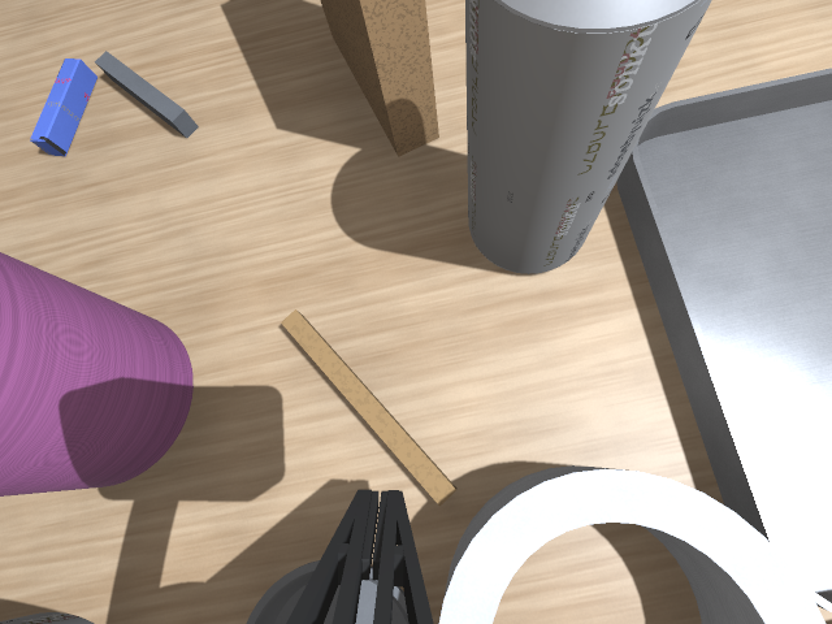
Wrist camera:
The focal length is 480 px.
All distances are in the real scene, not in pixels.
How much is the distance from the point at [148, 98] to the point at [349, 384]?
185 millimetres
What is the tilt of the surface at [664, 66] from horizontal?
89 degrees
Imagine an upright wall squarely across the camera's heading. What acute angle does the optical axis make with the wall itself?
18 degrees
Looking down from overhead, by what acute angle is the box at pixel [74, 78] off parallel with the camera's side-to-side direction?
81 degrees
